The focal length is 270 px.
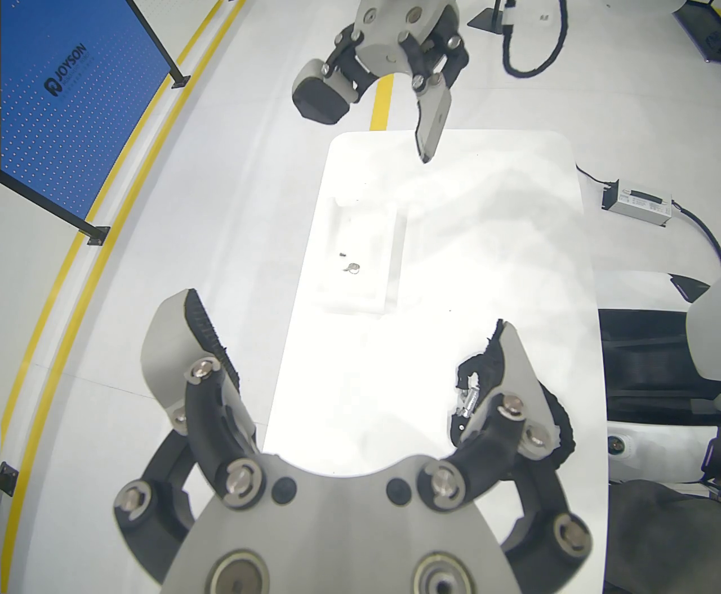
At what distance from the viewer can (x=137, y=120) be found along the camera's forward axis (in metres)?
1.835

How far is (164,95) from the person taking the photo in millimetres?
2137

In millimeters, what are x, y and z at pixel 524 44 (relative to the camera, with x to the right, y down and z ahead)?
(1202, -1719, 1642)

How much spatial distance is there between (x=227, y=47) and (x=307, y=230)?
87.58 inches

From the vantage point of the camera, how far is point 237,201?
1.563 meters

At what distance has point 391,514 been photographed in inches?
2.21

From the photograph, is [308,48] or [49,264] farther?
[308,48]

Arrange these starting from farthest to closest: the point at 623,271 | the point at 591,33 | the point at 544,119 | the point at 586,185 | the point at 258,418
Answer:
the point at 591,33
the point at 544,119
the point at 586,185
the point at 258,418
the point at 623,271

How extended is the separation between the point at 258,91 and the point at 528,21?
6.496 ft

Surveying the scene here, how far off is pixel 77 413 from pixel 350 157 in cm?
178.1

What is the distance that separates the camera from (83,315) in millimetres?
1502

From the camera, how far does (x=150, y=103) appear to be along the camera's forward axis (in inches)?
80.59

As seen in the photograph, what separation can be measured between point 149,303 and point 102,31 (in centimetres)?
179.7

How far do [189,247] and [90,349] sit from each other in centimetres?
77.8

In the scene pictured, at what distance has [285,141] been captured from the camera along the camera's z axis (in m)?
1.655

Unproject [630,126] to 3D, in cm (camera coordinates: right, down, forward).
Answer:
(155.3, -95.1, 130.5)

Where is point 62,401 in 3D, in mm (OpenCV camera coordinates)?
(-1508, 537, 1328)

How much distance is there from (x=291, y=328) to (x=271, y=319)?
723 mm

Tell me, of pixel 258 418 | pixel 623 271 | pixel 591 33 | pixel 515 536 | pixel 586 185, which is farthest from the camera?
pixel 591 33

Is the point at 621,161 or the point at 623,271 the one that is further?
the point at 621,161

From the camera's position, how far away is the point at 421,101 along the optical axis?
18.9cm

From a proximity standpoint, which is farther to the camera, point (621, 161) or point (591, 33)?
point (591, 33)

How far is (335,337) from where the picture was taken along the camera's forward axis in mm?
558
